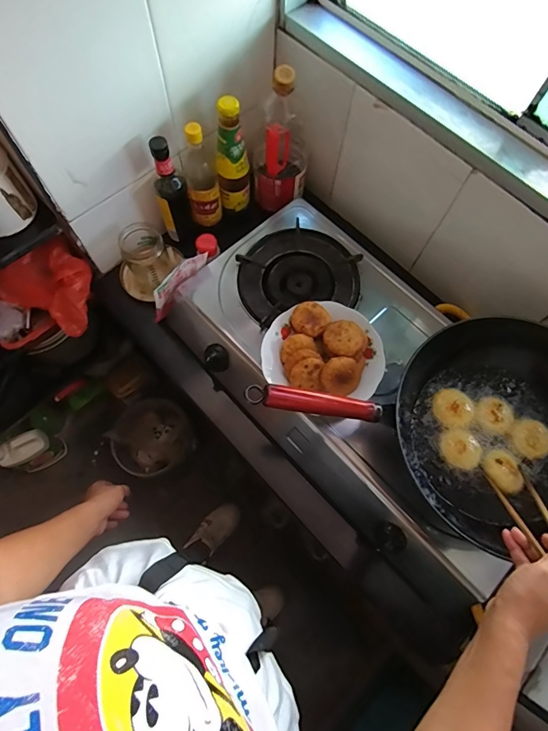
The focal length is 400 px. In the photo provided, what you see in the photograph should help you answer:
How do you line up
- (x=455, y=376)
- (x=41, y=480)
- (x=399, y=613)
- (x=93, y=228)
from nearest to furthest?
1. (x=455, y=376)
2. (x=93, y=228)
3. (x=399, y=613)
4. (x=41, y=480)

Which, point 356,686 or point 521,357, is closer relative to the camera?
point 521,357

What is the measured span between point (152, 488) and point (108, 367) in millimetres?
415

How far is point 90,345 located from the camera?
3.626 feet

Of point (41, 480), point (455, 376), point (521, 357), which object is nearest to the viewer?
point (521, 357)

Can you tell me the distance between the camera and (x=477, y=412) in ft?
2.043

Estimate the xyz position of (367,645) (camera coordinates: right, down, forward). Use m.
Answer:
(0.270, 0.812, 1.155)

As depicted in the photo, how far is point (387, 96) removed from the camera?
2.116 ft

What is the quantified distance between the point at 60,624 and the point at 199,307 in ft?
2.120

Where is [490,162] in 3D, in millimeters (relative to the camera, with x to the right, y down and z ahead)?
(322, -303, 594)

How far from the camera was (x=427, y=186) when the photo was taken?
818 millimetres

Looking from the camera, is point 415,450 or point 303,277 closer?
point 415,450

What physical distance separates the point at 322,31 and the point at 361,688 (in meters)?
1.538

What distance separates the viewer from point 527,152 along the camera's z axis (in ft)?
1.982

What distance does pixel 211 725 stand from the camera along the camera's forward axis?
237 millimetres

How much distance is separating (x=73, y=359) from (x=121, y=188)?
572mm

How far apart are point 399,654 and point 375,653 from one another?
67mm

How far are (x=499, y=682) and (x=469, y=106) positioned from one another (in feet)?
2.434

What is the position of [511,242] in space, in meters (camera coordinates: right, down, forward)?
(0.397, -0.206, 0.664)

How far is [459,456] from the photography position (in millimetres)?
595

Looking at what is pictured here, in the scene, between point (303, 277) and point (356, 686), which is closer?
point (303, 277)

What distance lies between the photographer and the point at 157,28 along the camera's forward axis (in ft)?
1.924

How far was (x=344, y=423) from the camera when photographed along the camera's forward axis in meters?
0.765
